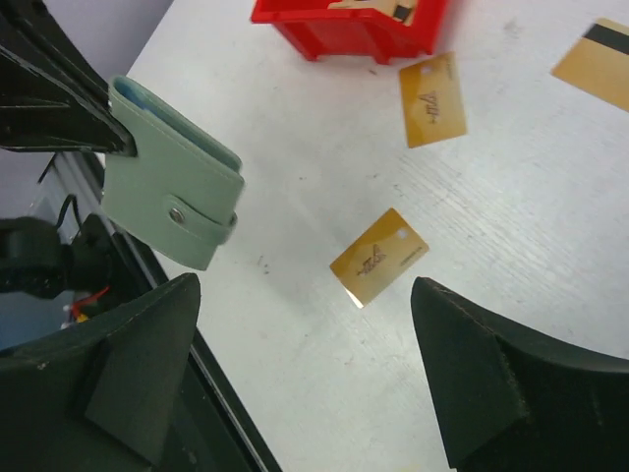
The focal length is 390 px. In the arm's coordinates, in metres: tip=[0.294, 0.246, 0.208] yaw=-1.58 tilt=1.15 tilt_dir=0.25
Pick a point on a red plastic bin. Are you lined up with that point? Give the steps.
Red plastic bin: at (317, 29)
Where the gripper would land if lowered vertically: (431, 302)
Offset right in the image ≈ -0.084 m
Offset up in the image ≈ 0.267 m
Image right, in the arm's axes = (cos(yaw), sin(yaw)) = (cos(-1.58), sin(-1.58)) = (-0.009, -1.000)
Image up, in the arm's axes = (-sin(yaw), cos(yaw)) = (1.000, -0.009)
Move = offset right × image right + offset up × image up = -0.084 × (-0.009, -1.000) + 0.267 × (1.000, -0.009) = (0.268, 0.082) m
Target = tip + move = (0.294, 0.246) + (0.268, 0.082) = (0.562, 0.328) m
Length of the move = √(0.268² + 0.082²) = 0.280 m
Lined up (within 0.02 m)? 0.280 ≥ 0.02, so no
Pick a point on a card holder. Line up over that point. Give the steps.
Card holder: at (173, 196)
Where the gripper would land if lowered vertically: (431, 302)
Offset right in the image ≈ -0.089 m
Offset up in the image ≈ 0.051 m
Image right, in the arm's axes = (cos(yaw), sin(yaw)) = (cos(-1.58), sin(-1.58)) = (-0.009, -1.000)
Image up, in the arm's axes = (-sin(yaw), cos(yaw)) = (1.000, -0.009)
Move = offset right × image right + offset up × image up = -0.089 × (-0.009, -1.000) + 0.051 × (1.000, -0.009) = (0.052, 0.089) m
Target = tip + move = (0.294, 0.246) + (0.052, 0.089) = (0.346, 0.335) m
Length of the move = √(0.052² + 0.089²) = 0.103 m
Lined up to begin with (within 0.02 m)? 0.103 ≥ 0.02, so no
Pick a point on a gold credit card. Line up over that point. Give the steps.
Gold credit card: at (389, 246)
Where the gripper would land if lowered vertically: (431, 302)
Offset right in the image ≈ -0.035 m
Offset up in the image ≈ 0.052 m
Image right, in the arm's axes = (cos(yaw), sin(yaw)) = (cos(-1.58), sin(-1.58)) = (-0.009, -1.000)
Image up, in the arm's axes = (-sin(yaw), cos(yaw)) = (1.000, -0.009)
Move = offset right × image right + offset up × image up = -0.035 × (-0.009, -1.000) + 0.052 × (1.000, -0.009) = (0.052, 0.035) m
Target = tip + move = (0.294, 0.246) + (0.052, 0.035) = (0.346, 0.281) m
Length of the move = √(0.052² + 0.035²) = 0.063 m
Lined up to begin with (within 0.02 m)? 0.063 ≥ 0.02, so no
